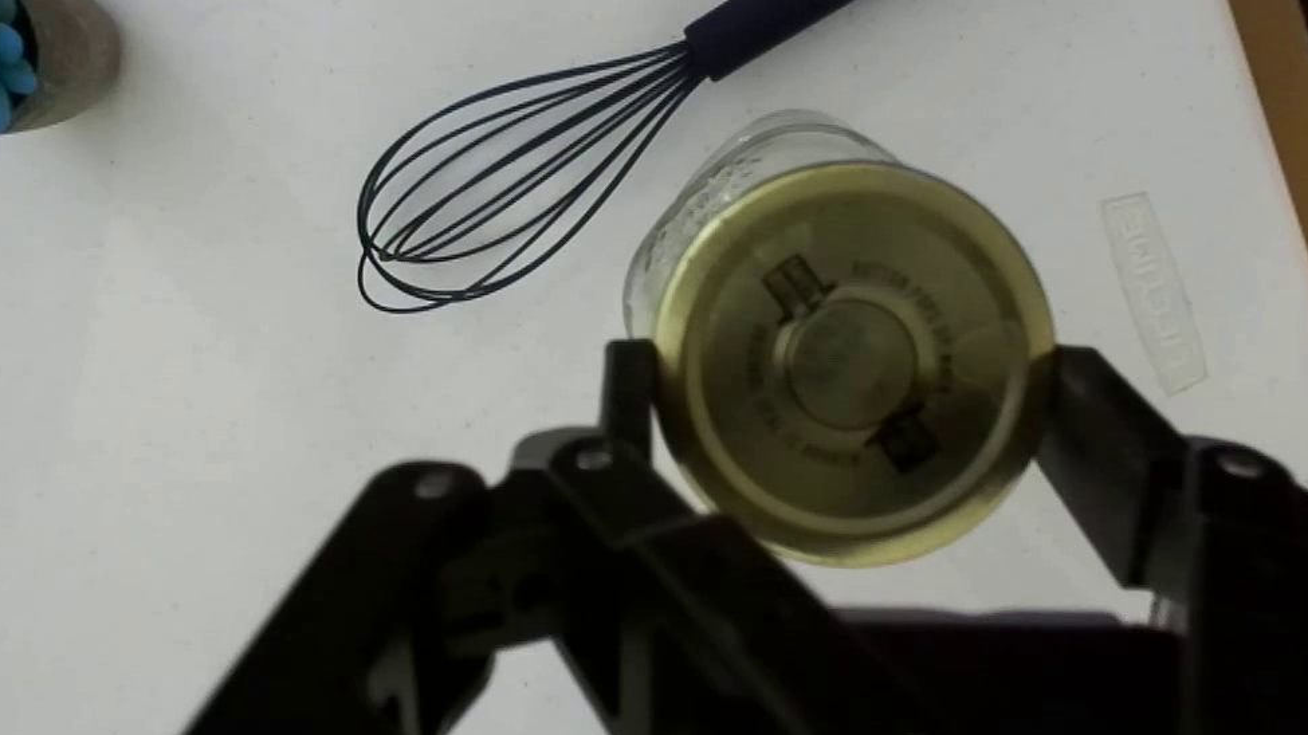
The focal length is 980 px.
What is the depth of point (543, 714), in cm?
42.2
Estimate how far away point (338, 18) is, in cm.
37.1
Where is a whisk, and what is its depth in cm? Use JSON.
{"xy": [501, 173], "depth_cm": 37.5}
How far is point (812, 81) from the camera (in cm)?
35.6
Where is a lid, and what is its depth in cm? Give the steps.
Location: (853, 327)
Endpoints: (694, 243), (1015, 479)
Apparent size = sqrt((1015 - 694)**2 + (479 - 243)**2) = 398 px
Real size ~ 6.4 cm
Distance = focal length * real size / apparent size = 980 * 6.4 / 398 = 15.8 cm
